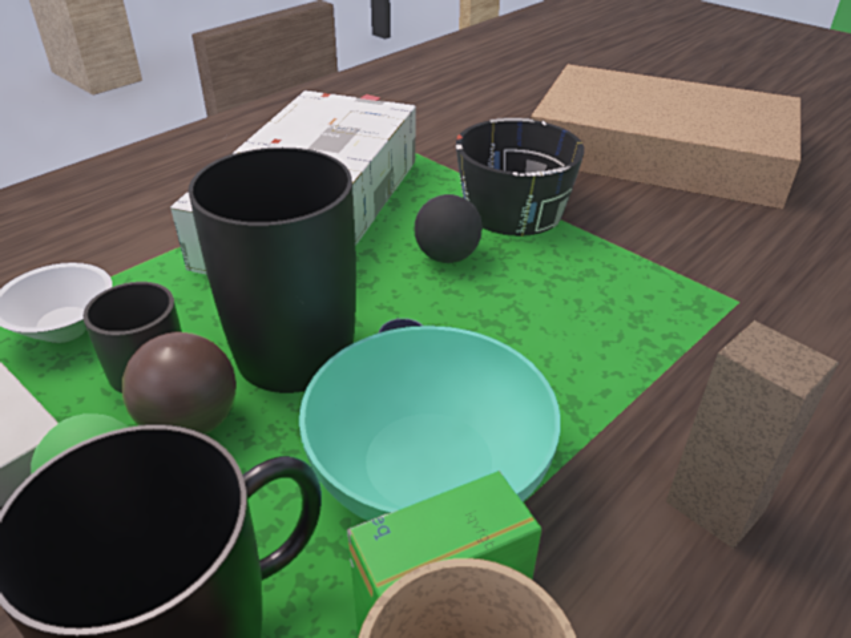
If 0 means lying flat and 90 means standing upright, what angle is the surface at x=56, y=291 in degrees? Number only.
51
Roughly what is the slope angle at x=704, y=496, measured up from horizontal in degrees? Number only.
90
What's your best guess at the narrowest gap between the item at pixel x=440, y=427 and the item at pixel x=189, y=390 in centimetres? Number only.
5.1
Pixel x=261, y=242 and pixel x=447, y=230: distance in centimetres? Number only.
20.1
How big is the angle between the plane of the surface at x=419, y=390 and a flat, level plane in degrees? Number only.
36
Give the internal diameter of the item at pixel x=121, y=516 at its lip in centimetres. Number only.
9.1
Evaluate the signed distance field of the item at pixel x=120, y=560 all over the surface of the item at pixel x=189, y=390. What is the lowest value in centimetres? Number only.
7.6
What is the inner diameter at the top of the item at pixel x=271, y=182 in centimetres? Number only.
9.2
